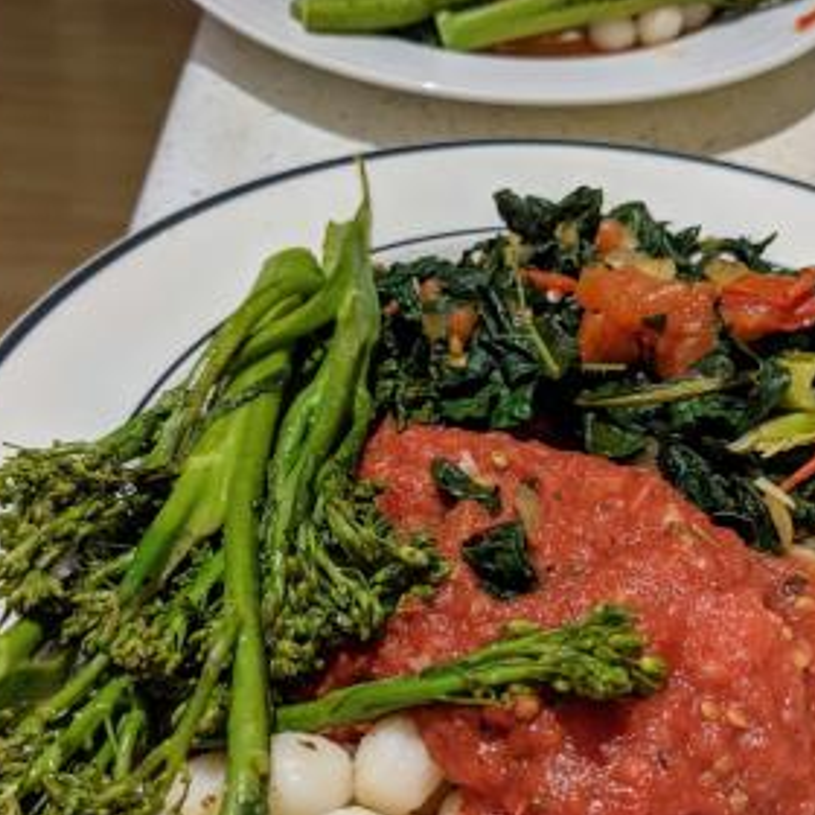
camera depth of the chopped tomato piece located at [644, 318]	22 inches
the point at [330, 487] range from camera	21 inches
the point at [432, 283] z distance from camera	23 inches
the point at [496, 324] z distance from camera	23 inches
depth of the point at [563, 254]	24 inches
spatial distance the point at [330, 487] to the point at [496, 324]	3 inches
